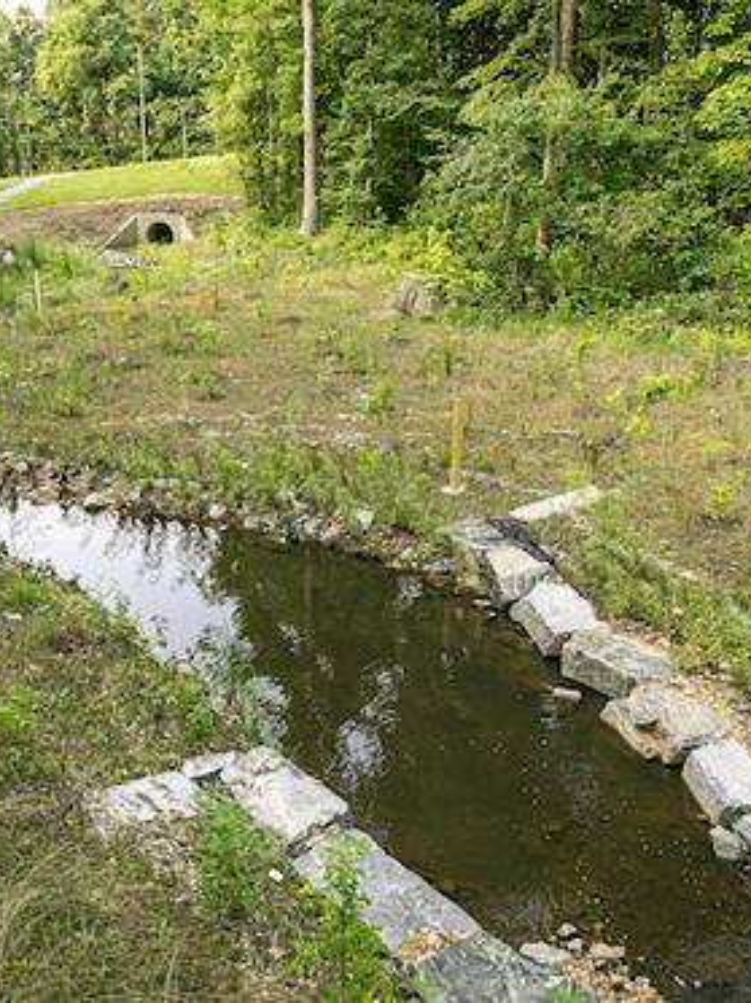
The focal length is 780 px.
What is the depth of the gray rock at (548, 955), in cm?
386.6
